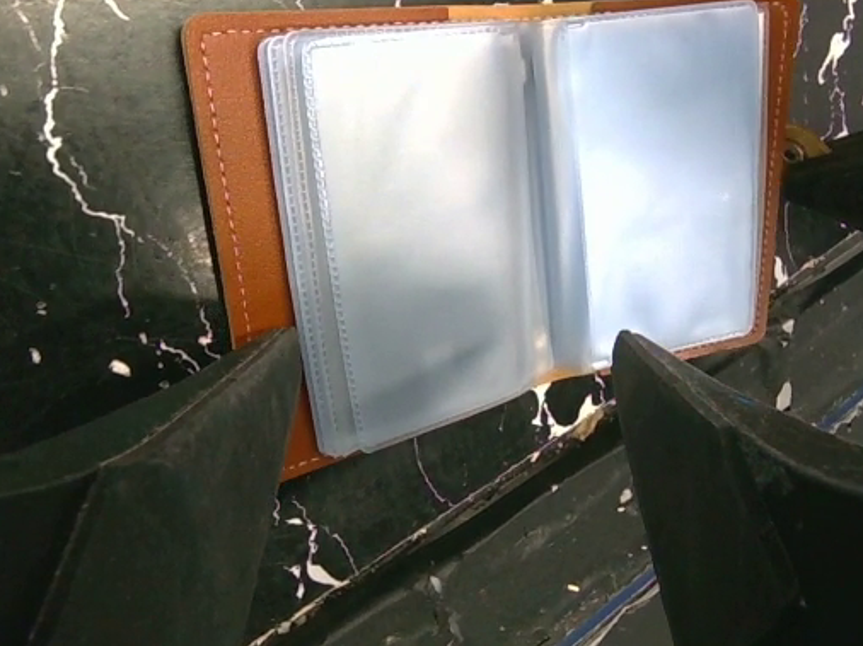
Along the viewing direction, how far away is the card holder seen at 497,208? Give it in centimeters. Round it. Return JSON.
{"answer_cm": 16}
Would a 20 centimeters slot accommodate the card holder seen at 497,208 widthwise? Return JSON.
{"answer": true}
